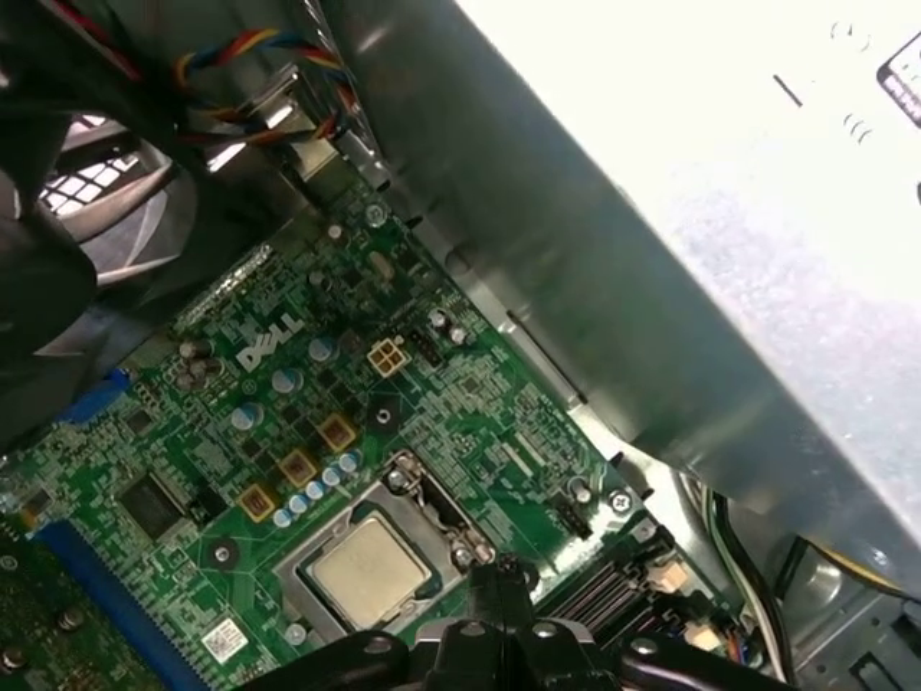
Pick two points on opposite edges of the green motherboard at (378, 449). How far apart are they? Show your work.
Physical size ~ 16.1 cm
Edges: (171, 640), (503, 335)
Size in the image = sqrt((503 - 171)**2 + (640 - 335)**2) = 451 px
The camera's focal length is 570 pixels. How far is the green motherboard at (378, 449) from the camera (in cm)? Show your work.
Depth = focal length * physical size / size in the image = 570 * 16.1 / 451 = 20.3 cm
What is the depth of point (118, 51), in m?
0.111
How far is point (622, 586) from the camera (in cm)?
19.8
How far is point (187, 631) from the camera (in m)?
0.201
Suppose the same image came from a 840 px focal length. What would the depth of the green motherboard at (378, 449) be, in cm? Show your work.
Depth = focal length * physical size / size in the image = 840 * 16.1 / 451 = 30.0 cm
